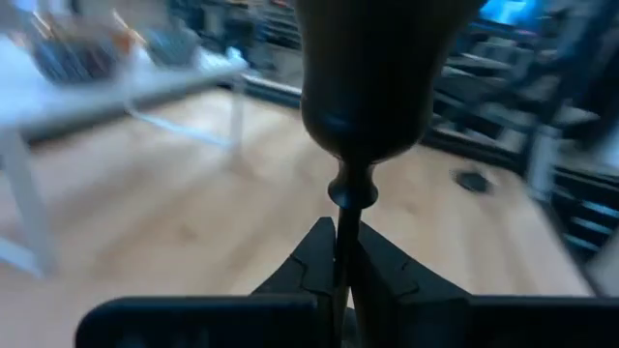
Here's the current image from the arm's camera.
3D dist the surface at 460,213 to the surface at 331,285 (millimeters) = 541
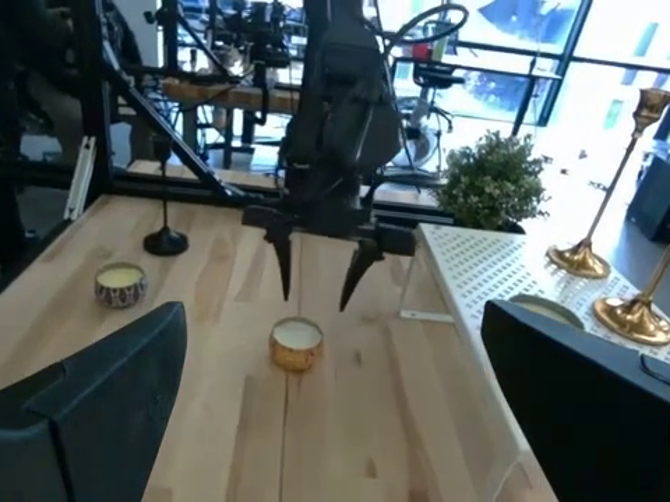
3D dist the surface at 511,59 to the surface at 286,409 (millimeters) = 4110
